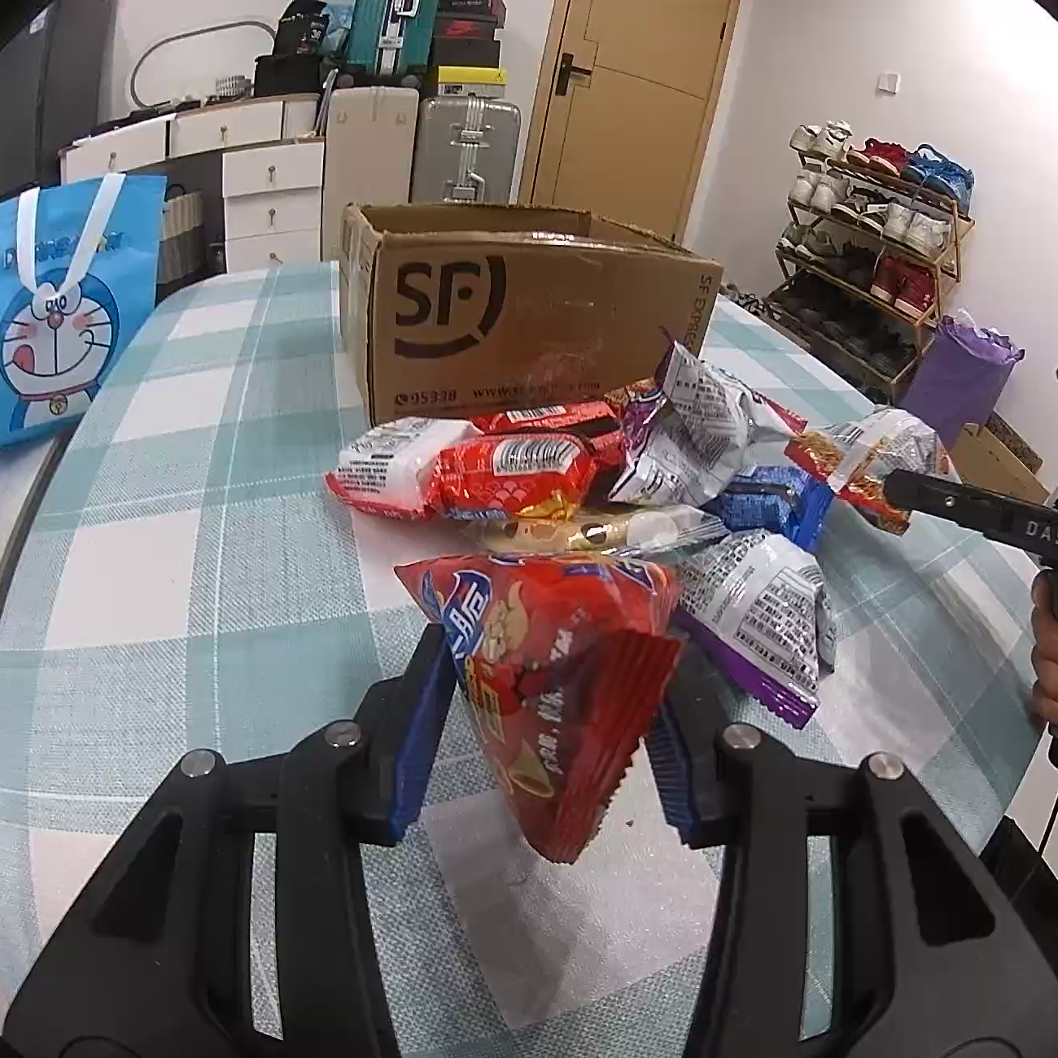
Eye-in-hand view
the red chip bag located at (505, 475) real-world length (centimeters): 6.1
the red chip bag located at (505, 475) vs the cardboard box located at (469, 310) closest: red chip bag
